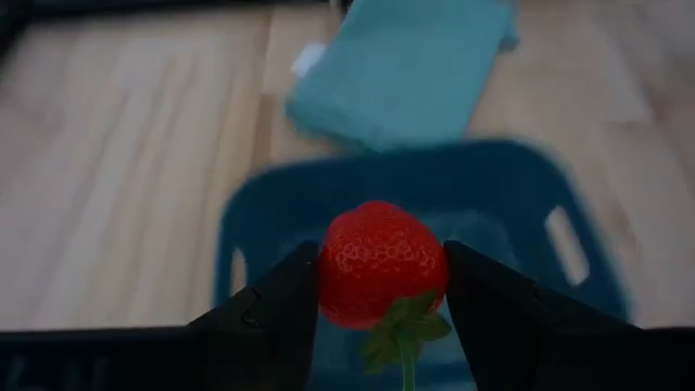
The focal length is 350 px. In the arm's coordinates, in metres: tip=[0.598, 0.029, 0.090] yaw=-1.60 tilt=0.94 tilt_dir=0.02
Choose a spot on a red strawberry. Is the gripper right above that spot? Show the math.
Red strawberry: pixel (381, 264)
Going straight down, the gripper lands at: (382, 260)
Offset right in the image ~ -0.001 m
Offset up in the image ~ -0.008 m
Image right, in the arm's axes = (cos(yaw), sin(yaw)) = (cos(-1.60), sin(-1.60)) = (-0.029, -1.000)
Image up, in the arm's axes = (-sin(yaw), cos(yaw)) = (1.000, -0.029)
Move = offset right * image right + offset up * image up = -0.001 * (-0.029, -1.000) + (-0.008) * (1.000, -0.029) = (-0.008, 0.001) m
Target = tip + move = (0.598, 0.029) + (-0.008, 0.001) = (0.590, 0.030) m
Length of the move = sqrt((-0.008)**2 + 0.001**2) = 0.008 m
Lined up (within 0.02 m)? 0.008 < 0.02, so yes
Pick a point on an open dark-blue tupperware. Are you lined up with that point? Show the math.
Open dark-blue tupperware: pixel (490, 196)
Going straight down, the gripper lands at: (382, 260)
Offset right in the image ~ 0.064 m
Offset up in the image ~ 0.066 m
Image right, in the arm's axes = (cos(yaw), sin(yaw)) = (cos(-1.60), sin(-1.60)) = (-0.029, -1.000)
Image up, in the arm's axes = (-sin(yaw), cos(yaw)) = (1.000, -0.029)
Move = offset right * image right + offset up * image up = 0.064 * (-0.029, -1.000) + 0.066 * (1.000, -0.029) = (0.064, -0.066) m
Target = tip + move = (0.598, 0.029) + (0.064, -0.066) = (0.662, -0.037) m
Length of the move = sqrt(0.064**2 + (-0.066)**2) = 0.092 m
Lined up (within 0.02 m)? 0.092 >= 0.02, so no
